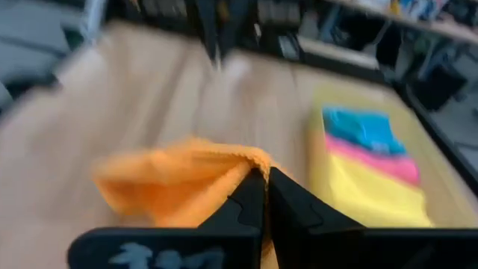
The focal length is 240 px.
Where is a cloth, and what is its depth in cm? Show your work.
Location: (397, 167)
Edge pixels: (326, 137), (418, 174)
Apparent size = sqrt((418 - 326)**2 + (174 - 137)**2) = 99 px
True size ~ 13.7 cm
Distance = focal length * true size / apparent size = 240 * 13.7 / 99 = 33.2 cm
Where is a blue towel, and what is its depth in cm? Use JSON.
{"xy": [361, 127], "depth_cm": 39.0}
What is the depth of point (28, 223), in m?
0.224
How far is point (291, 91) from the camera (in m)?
0.511
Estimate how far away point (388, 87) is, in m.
0.649
